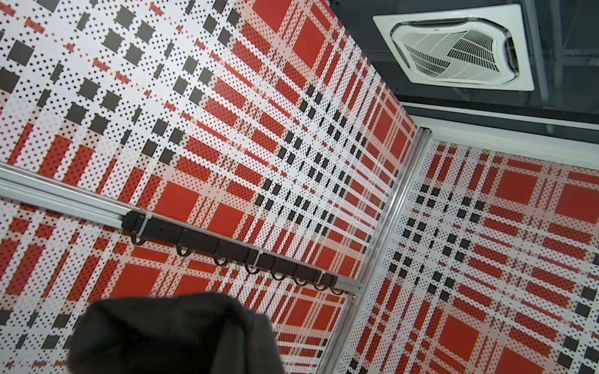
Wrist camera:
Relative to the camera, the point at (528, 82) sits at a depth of 102 inches.
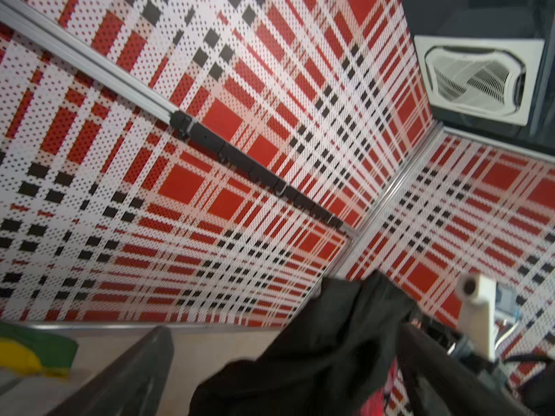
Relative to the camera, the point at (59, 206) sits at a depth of 16 inches.
